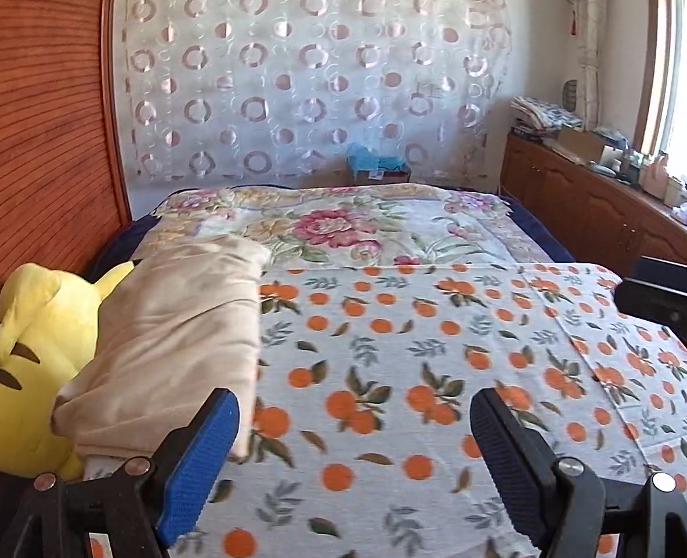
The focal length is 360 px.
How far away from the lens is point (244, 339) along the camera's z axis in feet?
0.877

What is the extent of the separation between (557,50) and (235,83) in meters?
2.015

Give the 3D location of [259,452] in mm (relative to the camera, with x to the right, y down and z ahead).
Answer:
(-53, 106, 198)

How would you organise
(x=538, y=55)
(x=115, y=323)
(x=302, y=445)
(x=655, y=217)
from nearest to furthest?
1. (x=302, y=445)
2. (x=115, y=323)
3. (x=655, y=217)
4. (x=538, y=55)

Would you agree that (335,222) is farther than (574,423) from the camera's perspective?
Yes

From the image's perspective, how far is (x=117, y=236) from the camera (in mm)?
879

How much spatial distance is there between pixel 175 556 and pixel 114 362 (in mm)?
157

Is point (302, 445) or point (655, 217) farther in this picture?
point (655, 217)

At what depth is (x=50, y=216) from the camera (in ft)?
2.070

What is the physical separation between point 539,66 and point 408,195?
1.494m

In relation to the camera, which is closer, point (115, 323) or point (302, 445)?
point (302, 445)

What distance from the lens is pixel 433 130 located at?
193.5 centimetres

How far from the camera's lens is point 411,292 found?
348 millimetres

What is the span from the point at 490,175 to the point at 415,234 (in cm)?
136.6

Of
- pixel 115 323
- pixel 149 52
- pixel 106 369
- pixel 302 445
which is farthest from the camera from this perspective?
pixel 149 52

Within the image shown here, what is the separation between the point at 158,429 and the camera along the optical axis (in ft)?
0.631

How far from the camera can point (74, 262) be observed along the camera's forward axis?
74.6cm

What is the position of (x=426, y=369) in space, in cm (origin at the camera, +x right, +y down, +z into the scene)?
(6.4, 6.9, 26.5)

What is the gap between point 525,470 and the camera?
6.7 centimetres

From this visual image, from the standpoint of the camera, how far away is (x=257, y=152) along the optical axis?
1882 mm

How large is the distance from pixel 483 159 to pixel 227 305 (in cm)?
216.5

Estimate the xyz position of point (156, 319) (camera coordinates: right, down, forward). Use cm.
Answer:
(-15.5, 3.1, 26.7)

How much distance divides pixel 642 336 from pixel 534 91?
2.182 meters
